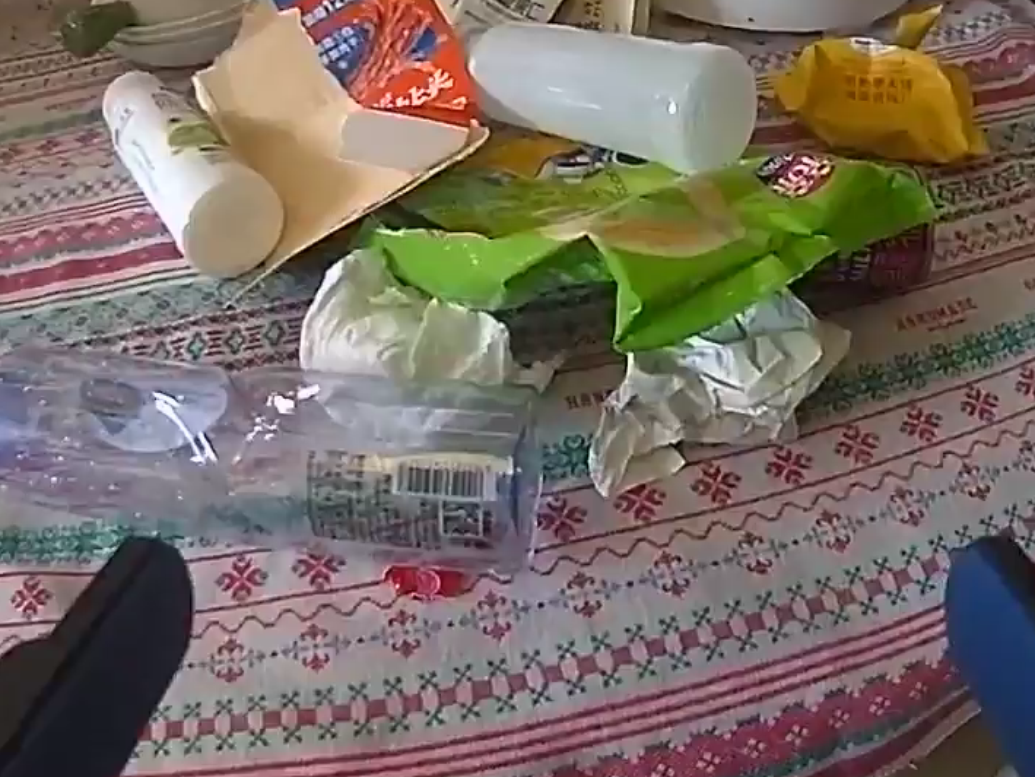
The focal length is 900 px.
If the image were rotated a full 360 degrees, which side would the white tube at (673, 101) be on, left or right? Right
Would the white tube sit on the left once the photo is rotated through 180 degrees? Yes
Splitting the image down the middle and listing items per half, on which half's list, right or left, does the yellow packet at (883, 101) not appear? Left
